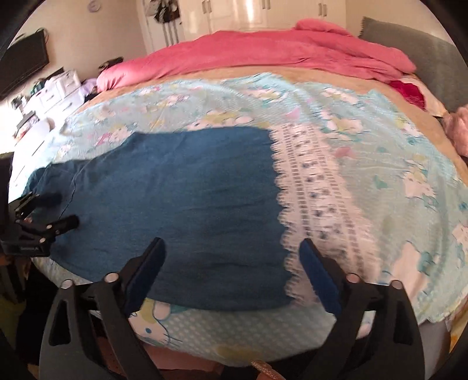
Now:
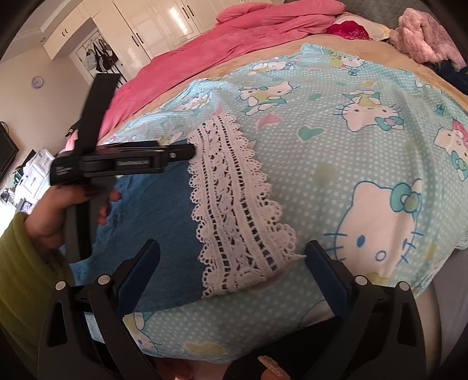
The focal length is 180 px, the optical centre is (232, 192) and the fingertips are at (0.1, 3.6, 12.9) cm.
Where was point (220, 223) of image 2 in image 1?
[315, 238]
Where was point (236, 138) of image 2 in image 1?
[327, 159]
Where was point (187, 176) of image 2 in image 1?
[269, 170]
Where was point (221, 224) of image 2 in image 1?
[316, 239]
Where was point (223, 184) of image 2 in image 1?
[324, 201]
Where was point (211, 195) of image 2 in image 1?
[308, 206]
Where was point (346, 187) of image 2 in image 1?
[399, 241]
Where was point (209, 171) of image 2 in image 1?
[301, 179]
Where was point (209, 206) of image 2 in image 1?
[305, 217]
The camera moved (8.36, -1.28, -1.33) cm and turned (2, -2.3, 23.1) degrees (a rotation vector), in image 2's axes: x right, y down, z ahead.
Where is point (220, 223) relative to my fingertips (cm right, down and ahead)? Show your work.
In image 1: (315, 238)
Lens distortion: too large to triangulate
Depth ≈ 12.8 cm
Right of the camera = (x − centre x) × depth ÷ focal length = (220 − 232) × 12.8 ÷ 180 = -0.9 cm
Down from the camera = (y − centre y) × depth ÷ focal length = (223 − 192) × 12.8 ÷ 180 = 2.2 cm
From the fingertips = (right, down, depth) − fingertips = (-0.9, 2.2, 12.8) − (0.1, 3.6, 12.9) = (-1.0, -1.4, -0.1) cm
Is that point where the fingertips would close? maybe
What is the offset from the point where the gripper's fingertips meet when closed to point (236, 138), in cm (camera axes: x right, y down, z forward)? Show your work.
In image 1: (327, 159)
Lens distortion: too large to triangulate
Depth ≈ 18.1 cm
Right of the camera ≈ 0.4 cm
Down from the camera ≈ -5.6 cm
From the fingertips = (right, down, depth) − fingertips = (0.4, -5.6, 18.1) − (0.1, 3.6, 12.9) = (0.3, -9.2, 5.2) cm
Is that point where the fingertips would close? no
